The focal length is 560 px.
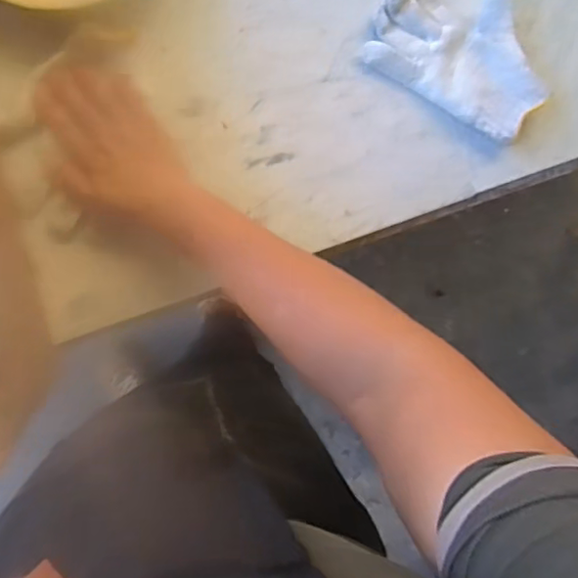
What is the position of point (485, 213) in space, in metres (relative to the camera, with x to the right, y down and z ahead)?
(0.560, -0.231, 1.713)

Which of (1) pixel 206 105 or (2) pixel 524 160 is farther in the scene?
(2) pixel 524 160

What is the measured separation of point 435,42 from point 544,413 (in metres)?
1.548

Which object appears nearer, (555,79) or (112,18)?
(112,18)

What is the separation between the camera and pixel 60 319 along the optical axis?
46.7 centimetres

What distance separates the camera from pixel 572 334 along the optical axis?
5.876 feet

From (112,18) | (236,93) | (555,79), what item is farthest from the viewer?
(555,79)

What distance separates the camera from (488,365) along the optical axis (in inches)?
73.28

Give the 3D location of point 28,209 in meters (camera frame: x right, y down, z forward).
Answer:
(-0.221, -0.067, 0.451)

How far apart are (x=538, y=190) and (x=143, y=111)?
1.449m

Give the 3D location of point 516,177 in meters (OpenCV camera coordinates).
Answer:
(0.228, -0.117, 0.598)

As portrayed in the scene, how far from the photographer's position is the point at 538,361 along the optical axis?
1.838 metres

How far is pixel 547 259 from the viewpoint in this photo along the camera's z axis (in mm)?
1738

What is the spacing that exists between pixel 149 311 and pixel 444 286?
4.743ft

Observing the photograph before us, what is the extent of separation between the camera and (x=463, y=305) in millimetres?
1818

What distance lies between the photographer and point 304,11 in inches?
20.57

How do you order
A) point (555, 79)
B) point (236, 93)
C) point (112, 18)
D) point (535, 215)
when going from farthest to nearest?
point (535, 215) > point (555, 79) > point (236, 93) > point (112, 18)

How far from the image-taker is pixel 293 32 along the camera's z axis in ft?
1.717

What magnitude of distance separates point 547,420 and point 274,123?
1.616m

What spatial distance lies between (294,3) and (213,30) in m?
0.086

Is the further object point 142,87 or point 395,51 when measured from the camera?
point 395,51

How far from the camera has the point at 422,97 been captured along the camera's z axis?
56.2cm

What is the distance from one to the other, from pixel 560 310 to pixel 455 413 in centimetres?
160.1
